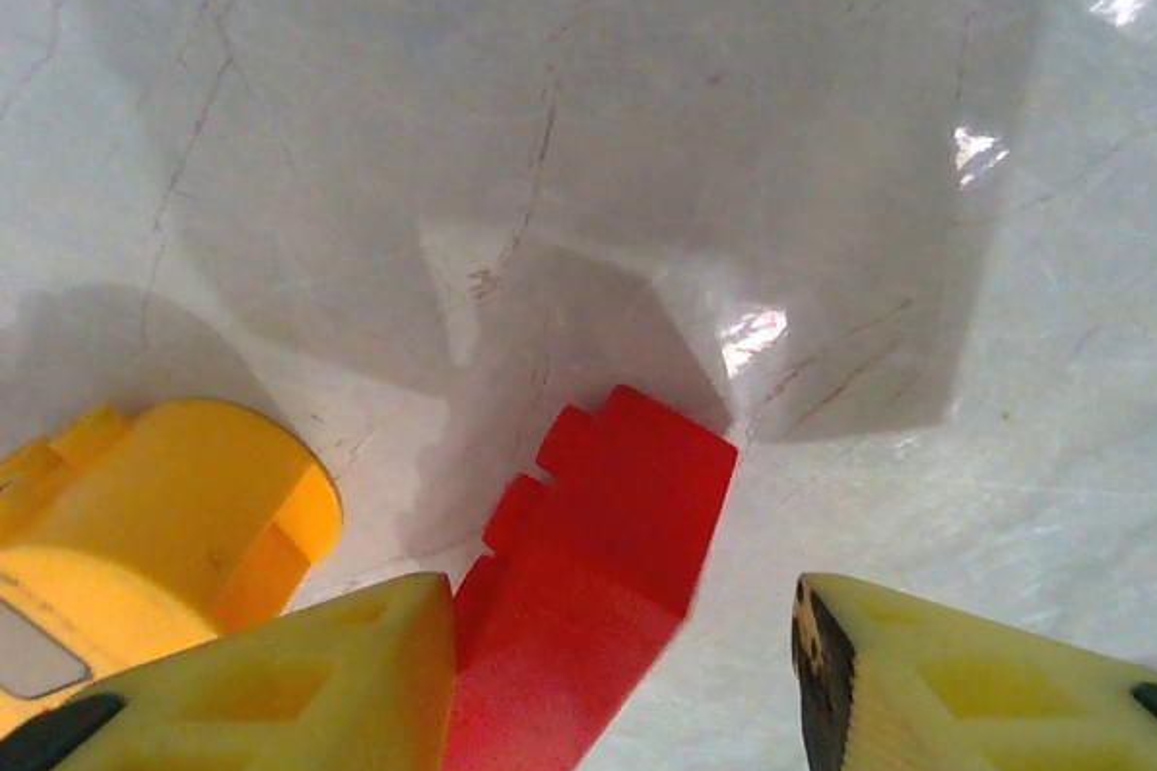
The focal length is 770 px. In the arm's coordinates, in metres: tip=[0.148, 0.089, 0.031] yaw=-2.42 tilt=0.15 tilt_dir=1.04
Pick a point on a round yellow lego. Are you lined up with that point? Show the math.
Round yellow lego: at (156, 527)
Going straight down, the gripper lands at: (624, 613)
Offset right in the image ≈ -0.064 m
Offset up in the image ≈ 0.004 m
Image right, in the arm's axes = (cos(yaw), sin(yaw)) = (cos(-2.42), sin(-2.42)) = (-0.751, -0.661)
Image up, in the arm's axes = (-sin(yaw), cos(yaw)) = (0.661, -0.751)
Move = offset right × image right + offset up × image up = -0.064 × (-0.751, -0.661) + 0.004 × (0.661, -0.751) = (0.051, 0.039) m
Target = tip + move = (0.148, 0.089) + (0.051, 0.039) = (0.199, 0.128) m
Distance to move = √(0.051² + 0.039²) = 0.064 m
Lined up (within 0.02 m)? 0.064 ≥ 0.02, so no
